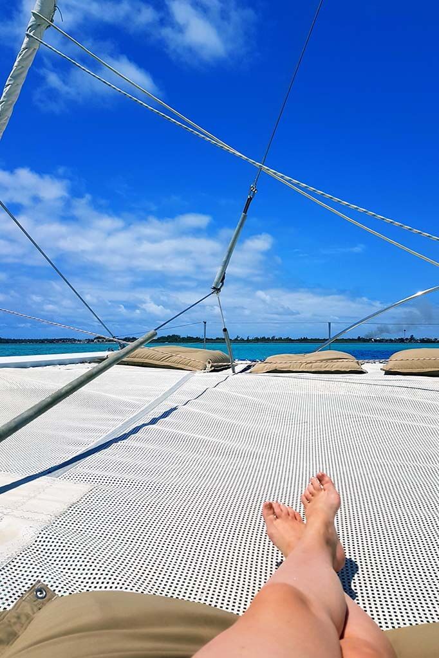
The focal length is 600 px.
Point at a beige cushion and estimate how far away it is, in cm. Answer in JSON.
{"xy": [309, 363], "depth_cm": 438.9}
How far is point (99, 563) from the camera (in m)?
1.482
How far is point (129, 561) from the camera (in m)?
1.496
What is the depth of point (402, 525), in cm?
166.3
